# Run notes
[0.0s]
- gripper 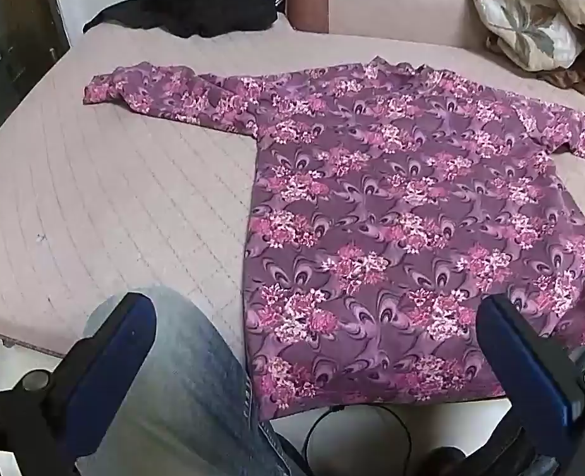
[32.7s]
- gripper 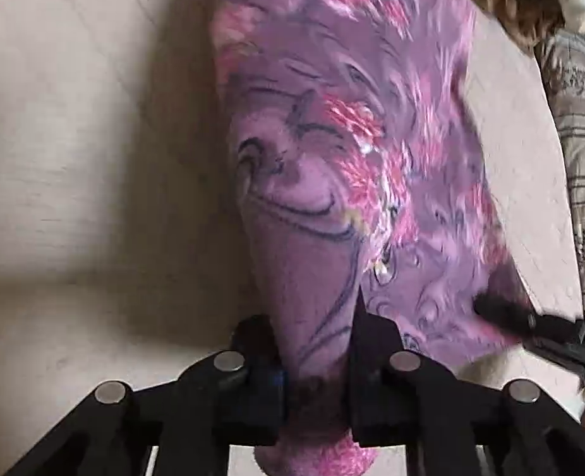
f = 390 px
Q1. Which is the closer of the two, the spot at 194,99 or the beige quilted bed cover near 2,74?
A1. beige quilted bed cover near 2,74

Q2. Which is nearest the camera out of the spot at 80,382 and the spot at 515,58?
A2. spot at 80,382

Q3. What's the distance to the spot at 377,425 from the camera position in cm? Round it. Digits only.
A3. 7

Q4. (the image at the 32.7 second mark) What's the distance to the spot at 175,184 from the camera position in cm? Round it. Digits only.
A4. 18

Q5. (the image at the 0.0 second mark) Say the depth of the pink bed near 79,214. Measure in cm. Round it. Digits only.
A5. 46

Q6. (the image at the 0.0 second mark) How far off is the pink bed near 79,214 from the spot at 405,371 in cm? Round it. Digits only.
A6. 43

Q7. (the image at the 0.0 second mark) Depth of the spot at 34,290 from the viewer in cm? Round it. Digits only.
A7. 39

